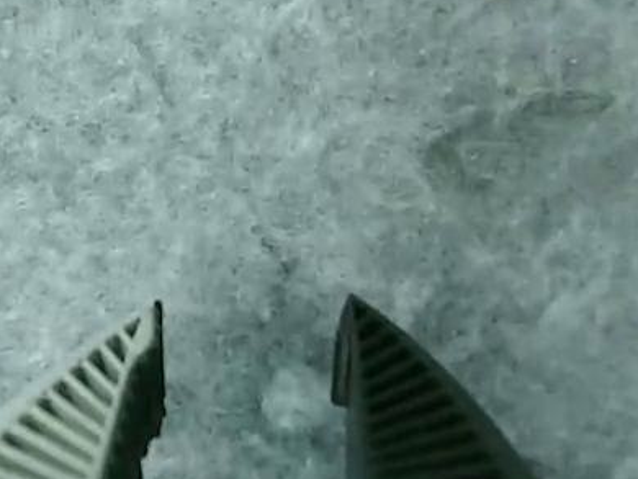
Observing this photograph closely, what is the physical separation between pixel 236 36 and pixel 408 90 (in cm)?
3.7

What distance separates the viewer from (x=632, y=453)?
13.9 centimetres

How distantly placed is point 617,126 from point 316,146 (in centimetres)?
5.9

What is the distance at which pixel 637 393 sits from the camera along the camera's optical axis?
141 millimetres

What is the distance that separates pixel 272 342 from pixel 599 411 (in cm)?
6.1

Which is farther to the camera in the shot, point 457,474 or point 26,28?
point 26,28

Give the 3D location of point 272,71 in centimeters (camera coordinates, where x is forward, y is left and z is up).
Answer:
(15.2, 1.0, 3.5)

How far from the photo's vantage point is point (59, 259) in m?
0.142

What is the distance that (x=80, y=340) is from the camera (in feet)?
0.454

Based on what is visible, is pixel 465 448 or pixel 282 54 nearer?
pixel 465 448

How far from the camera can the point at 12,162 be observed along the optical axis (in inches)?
5.72

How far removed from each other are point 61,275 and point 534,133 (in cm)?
9.8

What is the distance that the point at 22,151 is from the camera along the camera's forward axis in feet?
0.479

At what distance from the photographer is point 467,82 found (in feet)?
0.503

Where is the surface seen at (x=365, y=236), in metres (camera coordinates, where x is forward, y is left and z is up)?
(0.145, -0.009, 0.001)

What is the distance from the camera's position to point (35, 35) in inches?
5.96

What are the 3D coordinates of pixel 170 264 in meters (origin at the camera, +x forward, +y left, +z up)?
(0.142, 0.029, -0.005)

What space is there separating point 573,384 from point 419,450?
2.17 inches

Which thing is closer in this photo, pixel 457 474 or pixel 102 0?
pixel 457 474

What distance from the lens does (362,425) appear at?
10.2 centimetres
